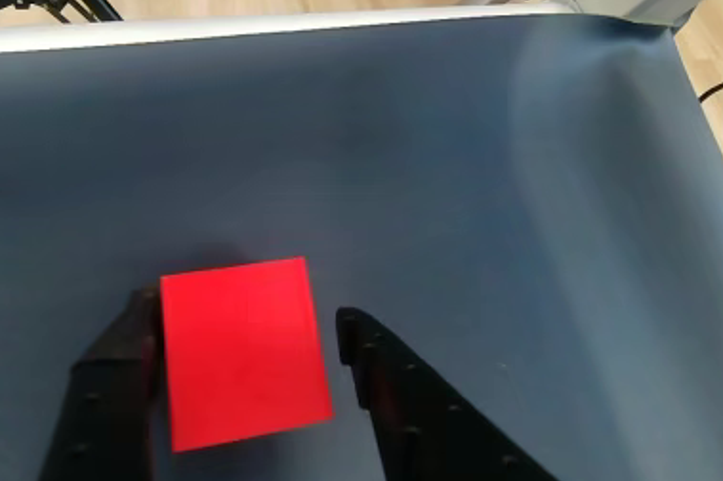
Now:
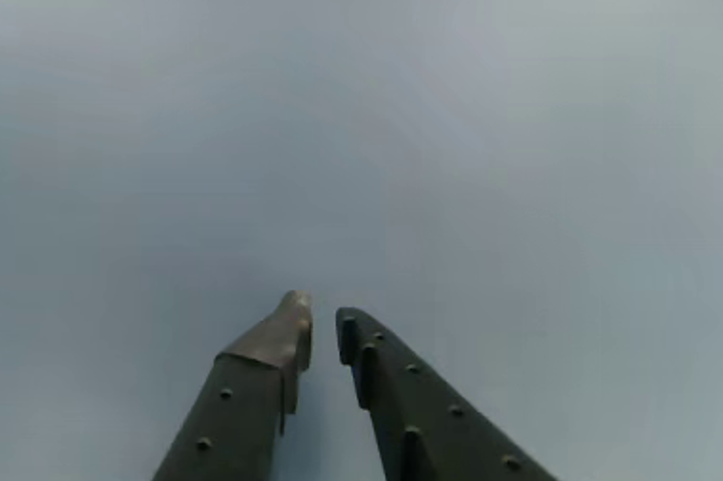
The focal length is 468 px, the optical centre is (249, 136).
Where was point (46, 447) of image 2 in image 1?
out of view
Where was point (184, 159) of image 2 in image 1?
out of view
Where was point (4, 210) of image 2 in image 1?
out of view
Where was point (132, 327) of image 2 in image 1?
out of view
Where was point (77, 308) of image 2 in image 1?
out of view
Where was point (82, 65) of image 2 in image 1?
out of view
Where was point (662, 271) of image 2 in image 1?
out of view
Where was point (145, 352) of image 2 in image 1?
out of view
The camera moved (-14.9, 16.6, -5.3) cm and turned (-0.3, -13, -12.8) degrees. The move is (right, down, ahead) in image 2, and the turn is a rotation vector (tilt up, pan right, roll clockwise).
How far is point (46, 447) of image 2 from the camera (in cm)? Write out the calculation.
Match in image 1: out of view, so can't triangulate
Depth by eye ≈ 12.8 cm
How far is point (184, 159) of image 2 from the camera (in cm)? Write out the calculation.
Match in image 1: out of view, so can't triangulate
Depth by eye ≈ 15.8 cm
